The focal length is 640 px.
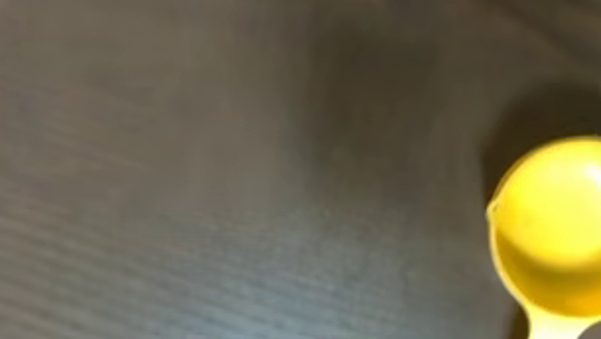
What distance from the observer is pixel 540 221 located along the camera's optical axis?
0.774 ft

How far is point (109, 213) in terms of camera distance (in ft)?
0.850

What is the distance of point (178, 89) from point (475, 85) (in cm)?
11.6

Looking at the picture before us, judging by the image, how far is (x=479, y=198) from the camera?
243 millimetres

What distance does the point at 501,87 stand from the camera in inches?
9.63

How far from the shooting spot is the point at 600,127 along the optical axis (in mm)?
239

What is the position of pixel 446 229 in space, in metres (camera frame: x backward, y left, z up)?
(-0.243, -0.057, -0.023)

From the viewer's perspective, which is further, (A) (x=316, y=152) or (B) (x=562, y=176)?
(A) (x=316, y=152)

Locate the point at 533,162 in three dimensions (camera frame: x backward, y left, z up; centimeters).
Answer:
(-21.4, -8.1, 0.3)

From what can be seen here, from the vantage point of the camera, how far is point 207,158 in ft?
0.841

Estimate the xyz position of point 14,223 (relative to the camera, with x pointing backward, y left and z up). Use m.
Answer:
(-0.263, 0.106, -0.021)

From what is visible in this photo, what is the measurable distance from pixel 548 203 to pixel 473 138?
0.126 feet

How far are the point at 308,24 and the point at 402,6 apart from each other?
0.038m

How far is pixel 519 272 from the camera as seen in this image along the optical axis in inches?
8.89

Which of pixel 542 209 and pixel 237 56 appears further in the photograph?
pixel 237 56

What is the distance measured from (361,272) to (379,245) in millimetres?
13

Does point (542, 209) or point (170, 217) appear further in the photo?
point (170, 217)

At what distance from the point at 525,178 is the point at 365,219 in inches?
2.47

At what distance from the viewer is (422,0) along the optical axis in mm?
251

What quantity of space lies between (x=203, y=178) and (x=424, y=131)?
87 mm

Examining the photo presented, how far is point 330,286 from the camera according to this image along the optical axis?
24.7cm
